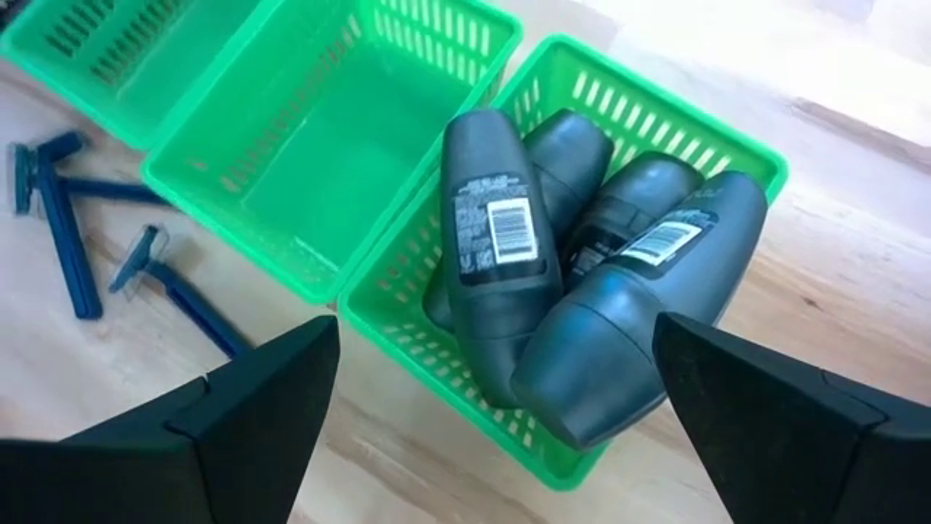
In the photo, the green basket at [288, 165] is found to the left of the gripper.
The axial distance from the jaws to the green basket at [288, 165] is 6.6 in.
